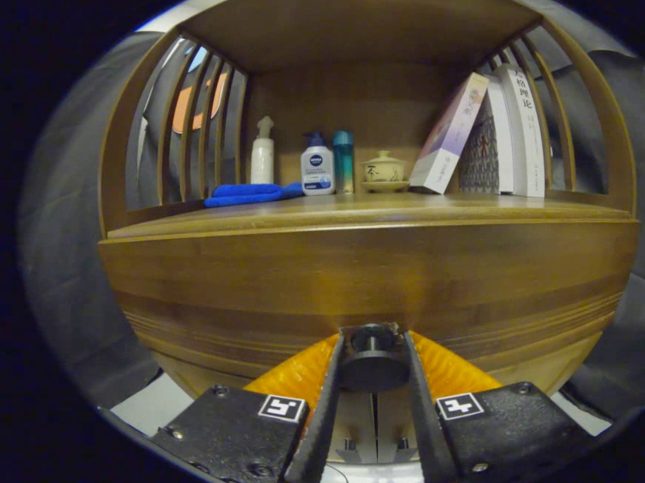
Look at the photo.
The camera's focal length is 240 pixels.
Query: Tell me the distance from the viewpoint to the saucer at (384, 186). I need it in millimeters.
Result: ~373mm.
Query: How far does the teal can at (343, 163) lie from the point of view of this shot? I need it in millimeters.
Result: ~429mm.
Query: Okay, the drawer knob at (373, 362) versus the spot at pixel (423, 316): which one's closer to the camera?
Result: The drawer knob at (373, 362).
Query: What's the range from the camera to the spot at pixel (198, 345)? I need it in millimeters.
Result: ~165mm.
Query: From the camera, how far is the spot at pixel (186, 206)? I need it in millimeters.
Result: ~314mm.
